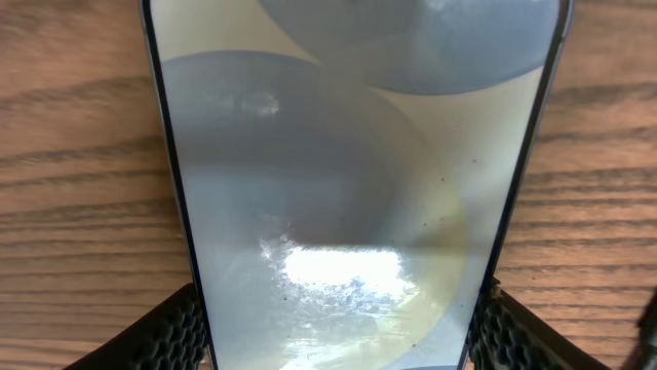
> If the end effector should aim straight at the phone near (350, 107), what in-plane move is needed? Report lengths in inches. Roughly is fine.
Right: 0 in, up: 2 in
